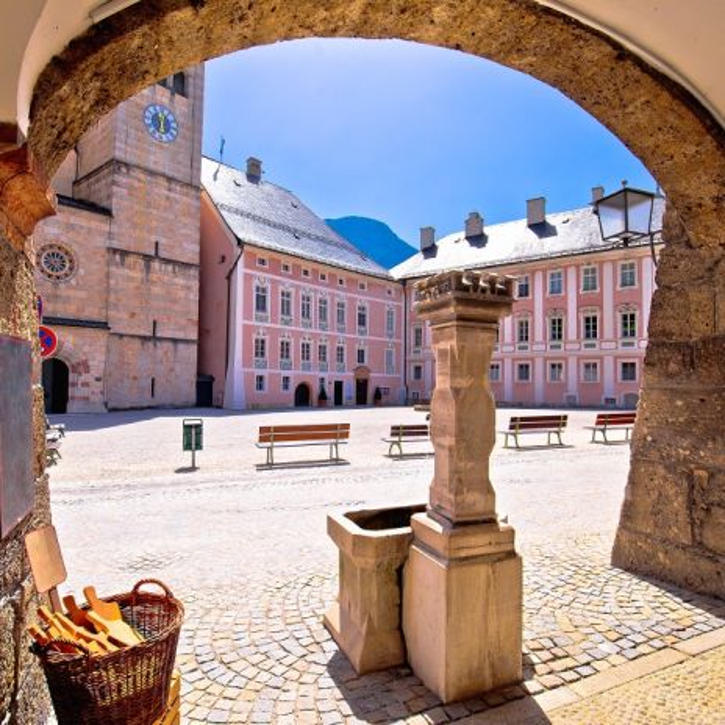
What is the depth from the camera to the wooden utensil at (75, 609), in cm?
210.4
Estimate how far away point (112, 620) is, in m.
2.129
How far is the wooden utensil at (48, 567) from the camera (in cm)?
216.6
